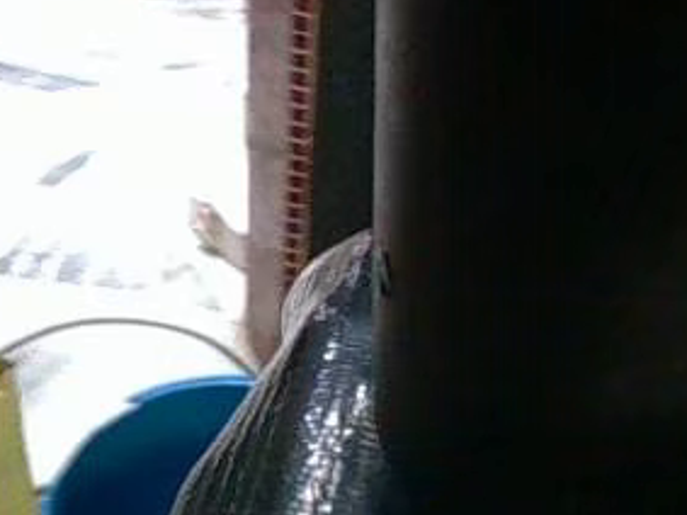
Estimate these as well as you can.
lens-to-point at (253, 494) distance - 6.1 centimetres.
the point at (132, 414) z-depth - 85.5 centimetres.
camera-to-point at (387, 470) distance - 6.2 centimetres.
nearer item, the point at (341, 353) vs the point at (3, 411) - The point at (341, 353).
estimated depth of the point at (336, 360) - 6.6 centimetres.
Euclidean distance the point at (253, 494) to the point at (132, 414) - 82.1 centimetres.
